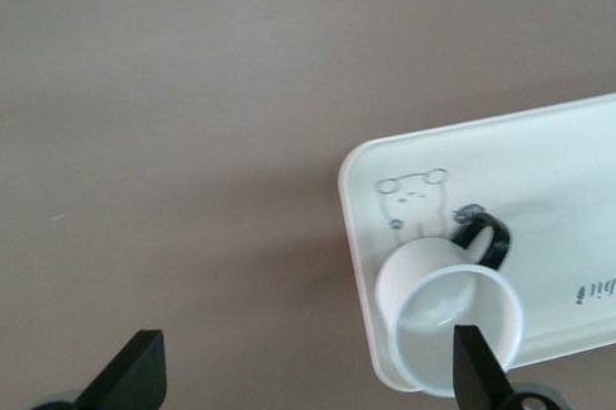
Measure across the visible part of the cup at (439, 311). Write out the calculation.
True span ~ 9.2 cm
Edge pixels: (385, 326), (515, 291)
Span in pixels = sqrt((515 - 385)**2 + (326 - 291)**2) = 135 px
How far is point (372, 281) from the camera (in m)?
0.411
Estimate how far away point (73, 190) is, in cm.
37.9
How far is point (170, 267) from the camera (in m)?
0.393
